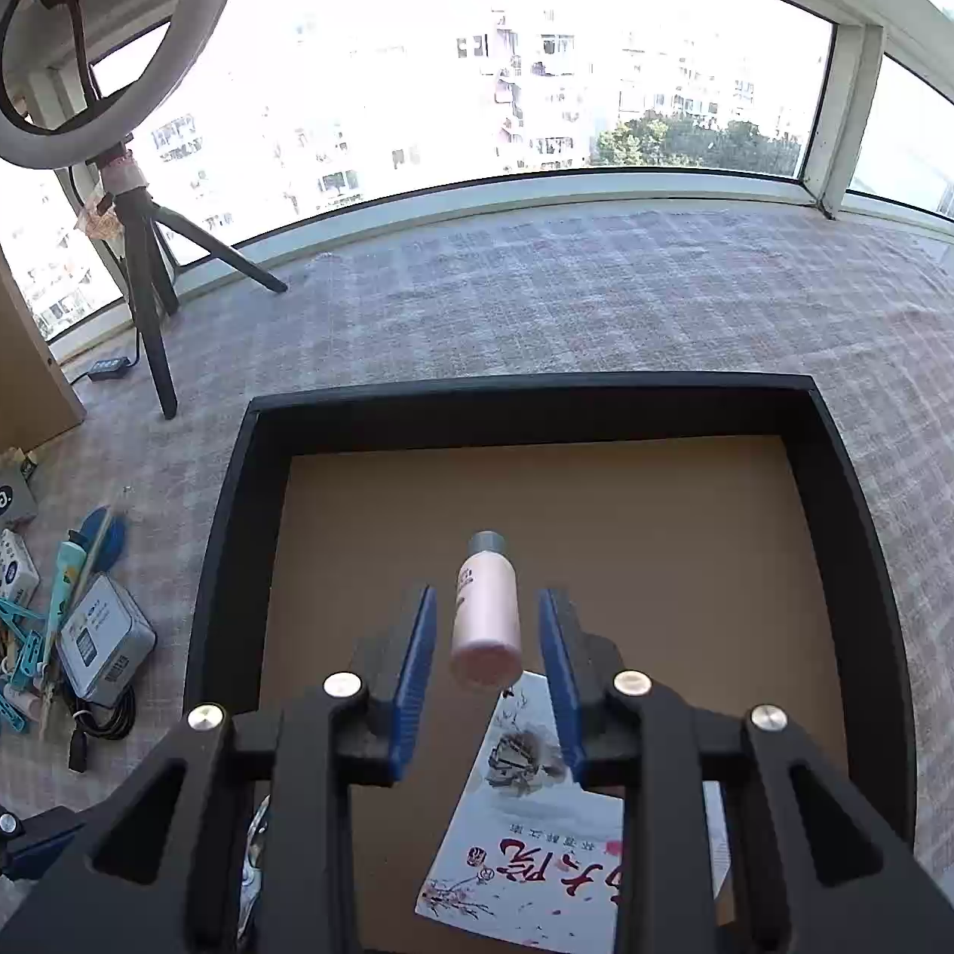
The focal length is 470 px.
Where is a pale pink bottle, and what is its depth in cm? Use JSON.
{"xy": [486, 645], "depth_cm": 10.5}
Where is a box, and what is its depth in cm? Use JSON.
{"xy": [105, 639], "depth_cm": 19.3}
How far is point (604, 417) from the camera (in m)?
0.258
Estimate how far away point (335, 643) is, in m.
0.222
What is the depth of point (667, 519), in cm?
24.7
